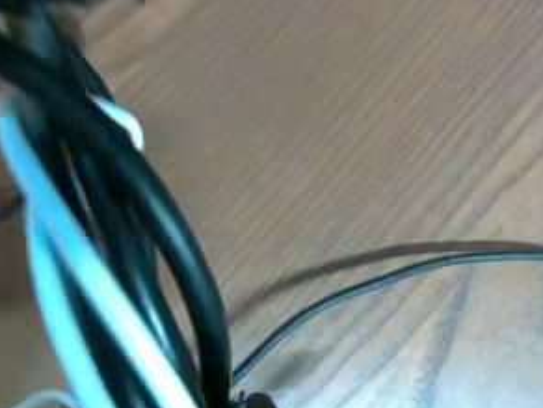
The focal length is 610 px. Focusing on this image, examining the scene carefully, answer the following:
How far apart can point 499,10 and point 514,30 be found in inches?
0.51

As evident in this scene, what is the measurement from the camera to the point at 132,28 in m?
0.289

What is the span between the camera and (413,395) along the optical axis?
0.271 m

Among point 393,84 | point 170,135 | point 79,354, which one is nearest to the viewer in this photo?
point 79,354

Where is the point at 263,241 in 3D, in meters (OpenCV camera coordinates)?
(-0.005, 0.017, 0.276)

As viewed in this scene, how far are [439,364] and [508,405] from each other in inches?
1.37

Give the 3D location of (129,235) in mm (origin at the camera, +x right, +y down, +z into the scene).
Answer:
(-18, 4, 75)

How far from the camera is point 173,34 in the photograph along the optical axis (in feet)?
0.956

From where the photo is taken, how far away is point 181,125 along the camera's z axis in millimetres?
282

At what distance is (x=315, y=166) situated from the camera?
0.287m

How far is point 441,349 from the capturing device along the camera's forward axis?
0.909 ft

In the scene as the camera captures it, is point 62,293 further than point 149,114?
No

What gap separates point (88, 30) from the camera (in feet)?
0.937

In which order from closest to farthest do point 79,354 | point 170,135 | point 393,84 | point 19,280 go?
1. point 79,354
2. point 19,280
3. point 170,135
4. point 393,84

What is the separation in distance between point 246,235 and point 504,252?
12.0cm

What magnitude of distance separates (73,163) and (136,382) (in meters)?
0.029

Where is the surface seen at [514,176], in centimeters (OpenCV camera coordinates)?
(11.4, -1.3, 30.0)

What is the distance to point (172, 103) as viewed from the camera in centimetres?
28.4

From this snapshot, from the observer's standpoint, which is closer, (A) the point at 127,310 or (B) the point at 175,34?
(A) the point at 127,310

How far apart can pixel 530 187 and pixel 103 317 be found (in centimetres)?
27.2

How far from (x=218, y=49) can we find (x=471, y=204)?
14.0 centimetres

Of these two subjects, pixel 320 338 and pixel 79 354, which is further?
pixel 320 338

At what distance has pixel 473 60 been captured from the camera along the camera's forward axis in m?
0.310
